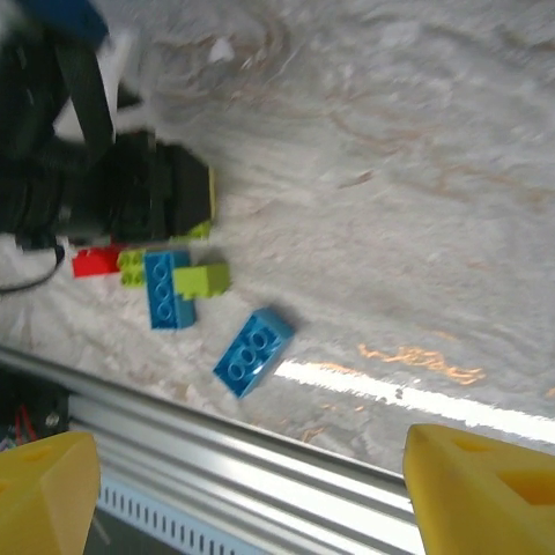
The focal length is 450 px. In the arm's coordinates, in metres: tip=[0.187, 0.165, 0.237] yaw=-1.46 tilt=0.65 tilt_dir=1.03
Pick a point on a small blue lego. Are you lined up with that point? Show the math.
Small blue lego: pixel (263, 338)
Going straight down, the gripper lands at: (432, 310)
Offset right in the image ≈ -0.111 m
Offset up in the image ≈ -0.023 m
Image right, in the arm's axes = (cos(yaw), sin(yaw)) = (cos(-1.46), sin(-1.46)) = (0.111, -0.994)
Image up, in the arm's axes = (-sin(yaw), cos(yaw)) = (0.994, 0.111)
Move = offset right × image right + offset up × image up = -0.111 × (0.111, -0.994) + (-0.023) × (0.994, 0.111) = (-0.035, 0.108) m
New position = tip + move = (0.187, 0.165) + (-0.035, 0.108) = (0.152, 0.273) m
Distance to move = √((-0.035)² + 0.108²) = 0.114 m
Lined up (within 0.02 m)? 0.114 ≥ 0.02, so no
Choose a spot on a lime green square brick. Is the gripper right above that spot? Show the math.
Lime green square brick: pixel (206, 282)
Going straight down, the gripper lands at: (432, 310)
Offset right in the image ≈ -0.151 m
Offset up in the image ≈ 0.017 m
Image right, in the arm's axes = (cos(yaw), sin(yaw)) = (cos(-1.46), sin(-1.46)) = (0.111, -0.994)
Image up, in the arm's axes = (-sin(yaw), cos(yaw)) = (0.994, 0.111)
Move = offset right × image right + offset up × image up = -0.151 × (0.111, -0.994) + 0.017 × (0.994, 0.111) = (0.000, 0.152) m
New position = tip + move = (0.187, 0.165) + (0.000, 0.152) = (0.187, 0.317) m
Distance to move = √(0.000² + 0.152²) = 0.152 m
Lined up (within 0.02 m)? 0.152 ≥ 0.02, so no
